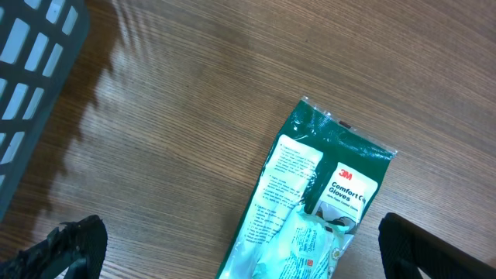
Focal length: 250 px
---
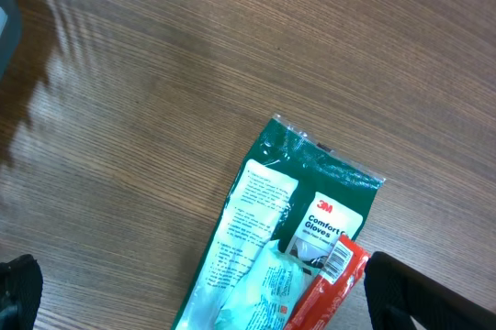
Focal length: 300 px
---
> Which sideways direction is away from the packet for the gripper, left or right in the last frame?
left
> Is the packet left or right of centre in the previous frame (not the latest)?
right
